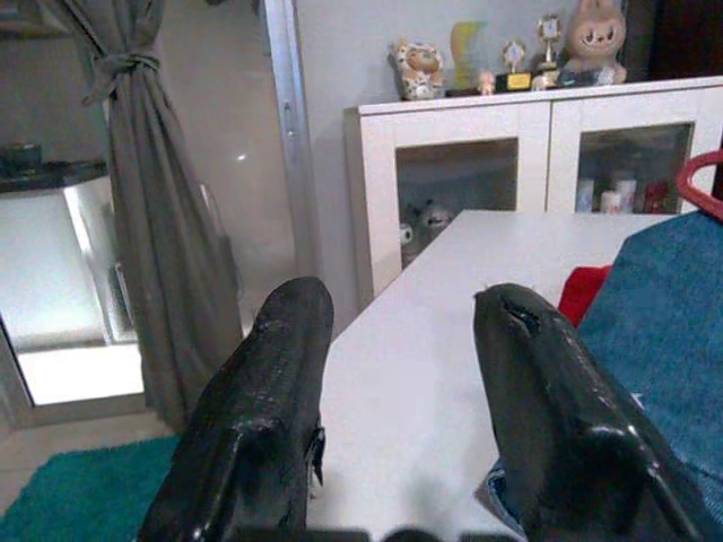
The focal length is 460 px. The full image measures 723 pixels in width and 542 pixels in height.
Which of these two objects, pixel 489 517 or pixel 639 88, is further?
pixel 639 88

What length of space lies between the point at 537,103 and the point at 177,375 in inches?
41.22

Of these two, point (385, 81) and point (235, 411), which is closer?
point (235, 411)

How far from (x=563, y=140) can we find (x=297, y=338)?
3.033 feet

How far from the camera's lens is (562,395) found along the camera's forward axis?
2.53 inches

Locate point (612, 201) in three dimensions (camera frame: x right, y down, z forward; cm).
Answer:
(53.6, -14.4, 98.1)

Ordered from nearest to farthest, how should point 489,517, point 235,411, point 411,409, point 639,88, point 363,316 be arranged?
point 235,411 < point 489,517 < point 411,409 < point 363,316 < point 639,88

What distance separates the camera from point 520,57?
1079 millimetres

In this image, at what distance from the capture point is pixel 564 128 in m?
0.864

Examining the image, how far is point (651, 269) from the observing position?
21.6cm

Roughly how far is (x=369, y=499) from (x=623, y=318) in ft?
0.447

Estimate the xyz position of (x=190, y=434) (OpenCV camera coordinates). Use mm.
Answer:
(-24, 23, 62)

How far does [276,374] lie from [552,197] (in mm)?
937

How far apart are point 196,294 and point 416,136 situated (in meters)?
0.647

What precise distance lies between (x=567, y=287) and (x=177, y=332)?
40.99 inches

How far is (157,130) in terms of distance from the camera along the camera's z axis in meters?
0.973

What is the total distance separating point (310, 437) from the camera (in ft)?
0.231

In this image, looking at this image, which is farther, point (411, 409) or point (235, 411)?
point (411, 409)

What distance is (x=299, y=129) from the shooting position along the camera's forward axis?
3.874 ft

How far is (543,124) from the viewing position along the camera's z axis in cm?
85.9

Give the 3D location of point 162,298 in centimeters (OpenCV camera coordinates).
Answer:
(-49.5, 7.4, 111.9)

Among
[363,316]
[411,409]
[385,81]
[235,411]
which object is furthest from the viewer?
[385,81]

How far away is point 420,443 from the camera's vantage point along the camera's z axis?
228 millimetres
